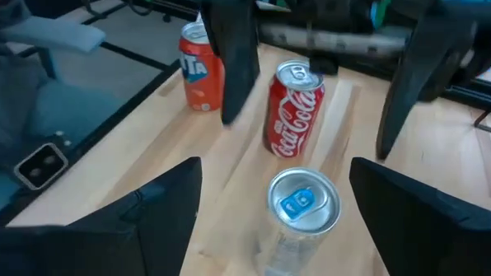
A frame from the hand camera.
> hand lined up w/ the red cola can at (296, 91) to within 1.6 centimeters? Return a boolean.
False
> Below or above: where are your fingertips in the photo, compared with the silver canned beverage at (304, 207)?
Above.
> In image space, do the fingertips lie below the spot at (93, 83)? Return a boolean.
True.
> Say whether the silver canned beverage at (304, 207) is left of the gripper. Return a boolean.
False
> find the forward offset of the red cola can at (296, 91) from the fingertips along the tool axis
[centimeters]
About 18.7 centimeters.
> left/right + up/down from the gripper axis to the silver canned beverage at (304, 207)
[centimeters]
Right 2.1 centimeters / down 6.3 centimeters.
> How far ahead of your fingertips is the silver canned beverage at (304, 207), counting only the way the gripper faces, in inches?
About 2.3 inches.
